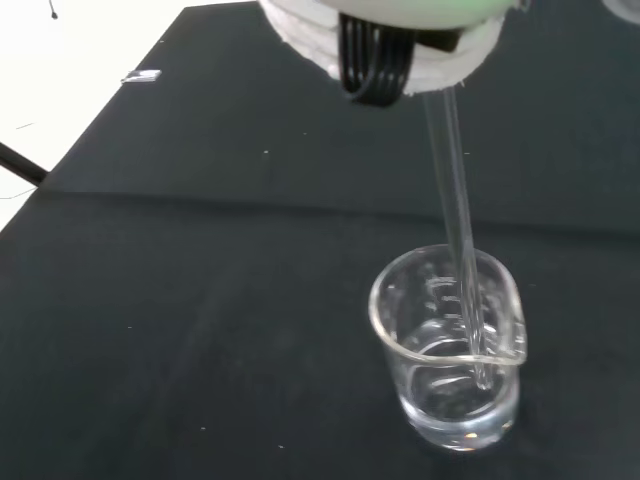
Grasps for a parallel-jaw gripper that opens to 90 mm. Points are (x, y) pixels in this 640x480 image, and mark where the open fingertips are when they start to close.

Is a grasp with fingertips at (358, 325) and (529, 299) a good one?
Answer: Yes

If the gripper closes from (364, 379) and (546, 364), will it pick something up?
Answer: Yes

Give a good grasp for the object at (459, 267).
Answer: [[357, 342], [539, 321]]

